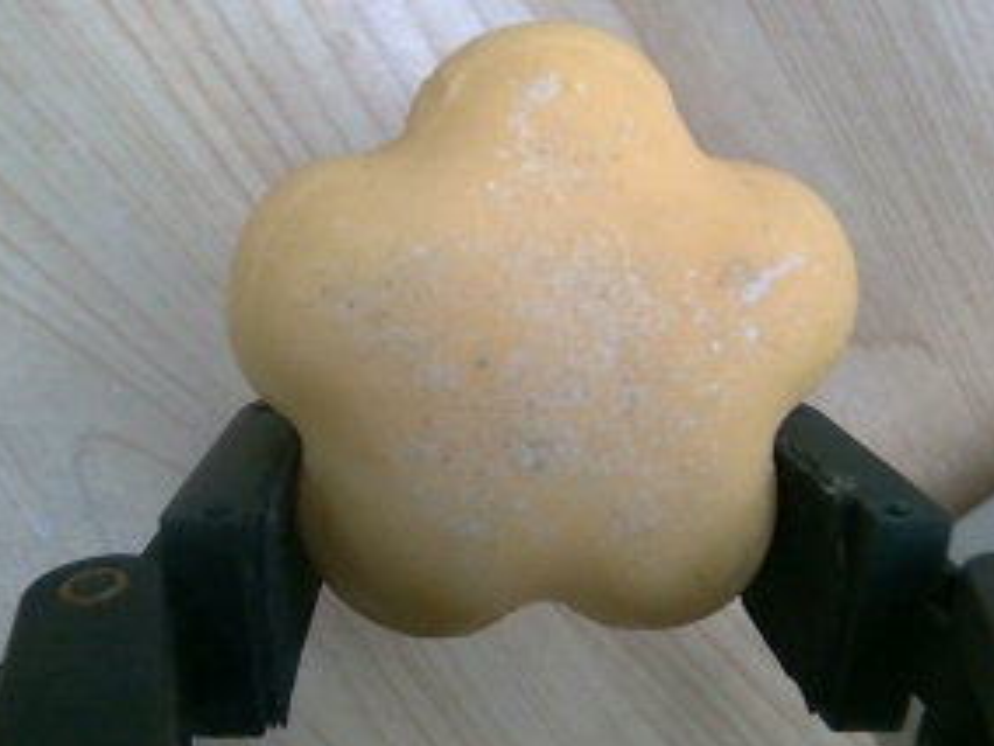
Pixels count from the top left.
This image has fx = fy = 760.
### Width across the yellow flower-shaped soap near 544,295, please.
Around 5.8 cm, I'd say.

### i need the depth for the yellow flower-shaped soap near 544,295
The yellow flower-shaped soap near 544,295 sits about 6.7 cm away.

